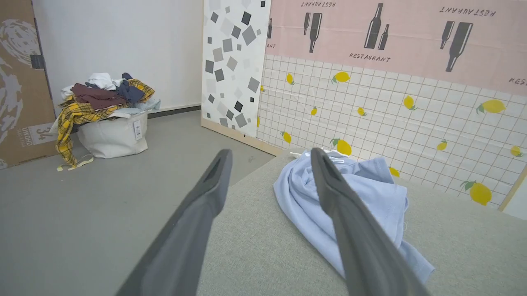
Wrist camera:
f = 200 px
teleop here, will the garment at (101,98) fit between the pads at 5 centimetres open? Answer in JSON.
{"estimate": false}
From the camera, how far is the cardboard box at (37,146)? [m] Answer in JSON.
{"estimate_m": 1.032}
